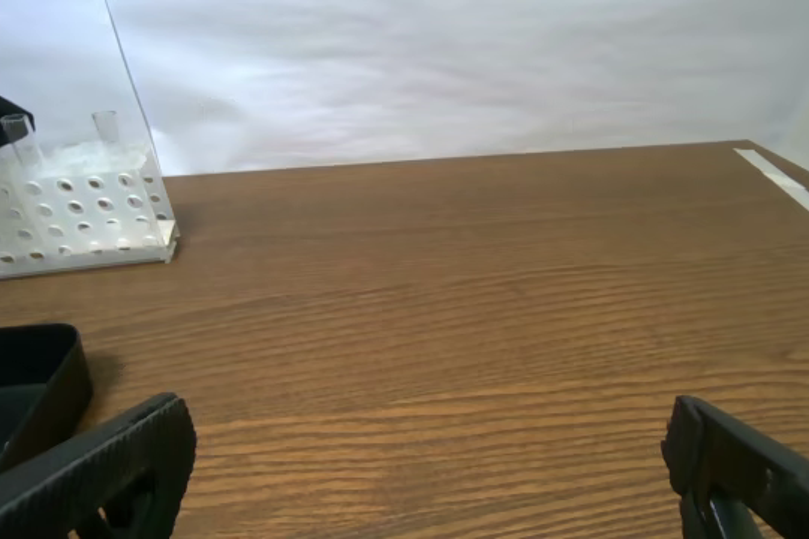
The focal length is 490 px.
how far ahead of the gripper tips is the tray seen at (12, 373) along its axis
13.3 cm

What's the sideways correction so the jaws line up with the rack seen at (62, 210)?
left: 31.4 cm

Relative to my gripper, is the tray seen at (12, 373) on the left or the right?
left

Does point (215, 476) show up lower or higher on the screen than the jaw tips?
lower

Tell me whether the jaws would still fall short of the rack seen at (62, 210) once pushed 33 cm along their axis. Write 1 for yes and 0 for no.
0

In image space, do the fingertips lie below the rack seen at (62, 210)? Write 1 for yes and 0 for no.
1

